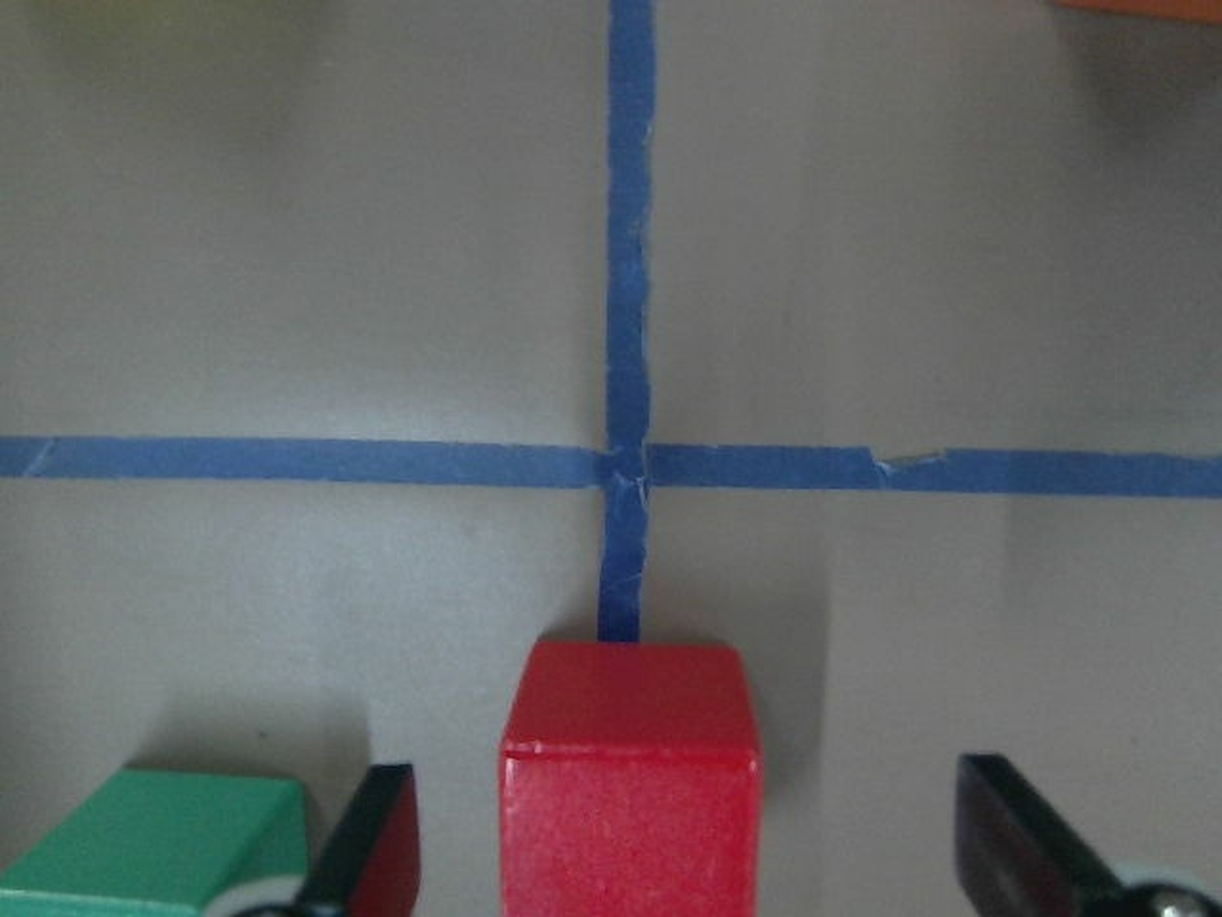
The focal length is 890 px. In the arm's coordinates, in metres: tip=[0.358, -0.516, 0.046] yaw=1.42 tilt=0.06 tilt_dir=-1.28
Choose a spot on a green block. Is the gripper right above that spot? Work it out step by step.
Green block: pixel (159, 841)
Spot straight below the gripper: (680, 771)
Offset right in the picture ≈ -0.115 m
Offset up in the picture ≈ -0.030 m
Picture right, in the arm's axes = (cos(yaw), sin(yaw)) = (cos(1.42), sin(1.42)) = (0.150, 0.989)
Picture up, in the arm's axes = (-sin(yaw), cos(yaw)) = (-0.989, 0.150)
Move = offset right · picture right + offset up · picture up = -0.115 · (0.150, 0.989) + (-0.030) · (-0.989, 0.150) = (0.012, -0.118) m
Target = tip + move = (0.358, -0.516) + (0.012, -0.118) = (0.370, -0.634) m
Length of the move = √(0.012² + (-0.118)²) = 0.119 m
Lined up (within 0.02 m)? 0.119 ≥ 0.02, so no
